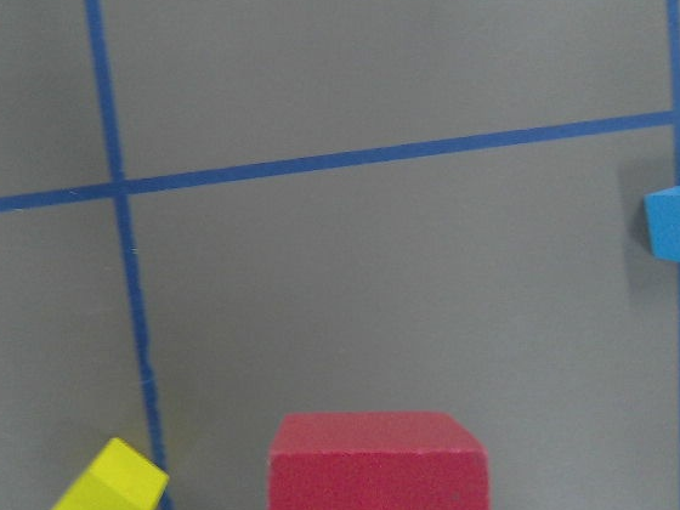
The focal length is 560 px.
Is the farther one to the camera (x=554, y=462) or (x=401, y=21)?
(x=554, y=462)

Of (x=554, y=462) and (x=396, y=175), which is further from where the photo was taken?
(x=554, y=462)

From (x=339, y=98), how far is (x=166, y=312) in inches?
7.53

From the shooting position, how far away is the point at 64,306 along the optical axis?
0.388m

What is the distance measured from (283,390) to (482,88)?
0.257 meters

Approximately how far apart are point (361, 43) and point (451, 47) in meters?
0.062

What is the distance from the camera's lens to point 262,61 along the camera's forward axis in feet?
1.252

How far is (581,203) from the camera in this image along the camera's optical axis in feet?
1.352

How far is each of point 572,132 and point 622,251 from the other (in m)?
0.096

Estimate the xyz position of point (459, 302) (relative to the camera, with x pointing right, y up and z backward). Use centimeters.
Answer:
(8.7, -3.5, -41.2)

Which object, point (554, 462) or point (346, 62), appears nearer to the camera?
point (346, 62)

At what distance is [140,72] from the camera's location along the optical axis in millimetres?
376

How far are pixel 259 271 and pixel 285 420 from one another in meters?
0.245

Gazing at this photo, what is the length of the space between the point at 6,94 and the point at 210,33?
0.140m

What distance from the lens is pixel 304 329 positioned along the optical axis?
1.328ft

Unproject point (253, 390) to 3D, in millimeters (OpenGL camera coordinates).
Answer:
(-63, -98, -407)

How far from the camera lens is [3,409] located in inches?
15.46

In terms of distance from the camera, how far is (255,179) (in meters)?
0.390

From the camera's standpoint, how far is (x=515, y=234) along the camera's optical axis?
410 millimetres

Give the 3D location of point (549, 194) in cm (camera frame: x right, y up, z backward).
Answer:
(15.1, 4.3, -40.9)

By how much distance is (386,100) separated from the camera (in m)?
0.392
